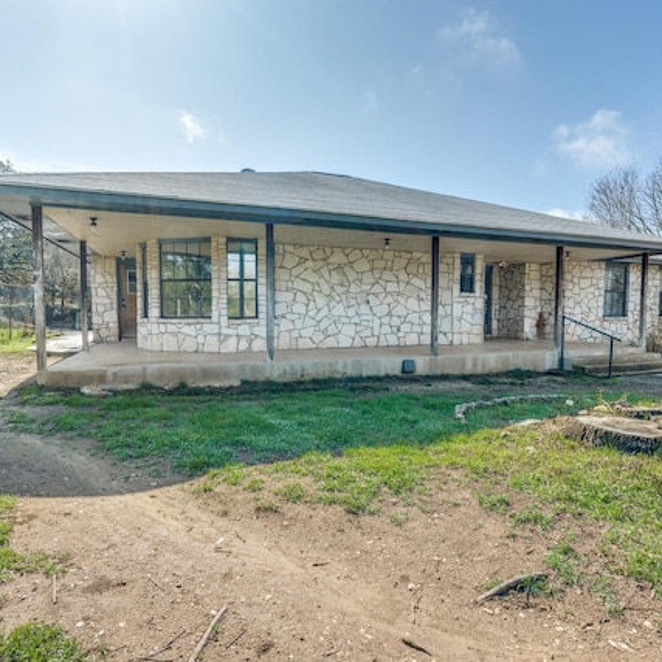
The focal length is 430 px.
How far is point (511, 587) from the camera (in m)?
2.303
